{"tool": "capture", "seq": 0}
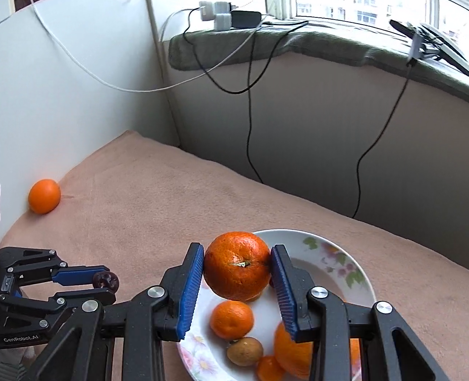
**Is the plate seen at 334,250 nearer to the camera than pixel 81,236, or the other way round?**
The plate seen at 334,250.

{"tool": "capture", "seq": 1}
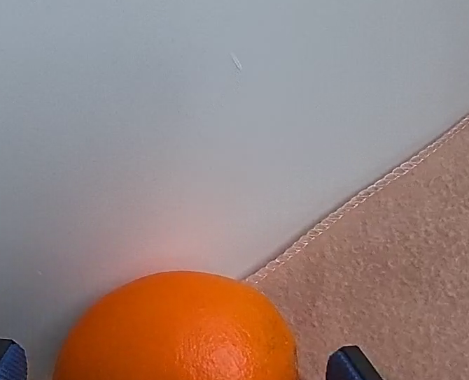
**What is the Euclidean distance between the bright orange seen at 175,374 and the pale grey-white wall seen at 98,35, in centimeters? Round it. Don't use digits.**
Eleven centimetres.

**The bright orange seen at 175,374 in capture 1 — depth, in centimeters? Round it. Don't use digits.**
Twelve centimetres.

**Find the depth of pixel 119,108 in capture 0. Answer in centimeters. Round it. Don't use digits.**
Forty-five centimetres.

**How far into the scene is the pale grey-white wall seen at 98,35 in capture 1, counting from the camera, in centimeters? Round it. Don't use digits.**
Twelve centimetres.

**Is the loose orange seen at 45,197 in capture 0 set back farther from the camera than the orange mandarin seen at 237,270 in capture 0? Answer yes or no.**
Yes.

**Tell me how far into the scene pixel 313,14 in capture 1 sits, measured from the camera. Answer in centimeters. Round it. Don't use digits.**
Fourteen centimetres.

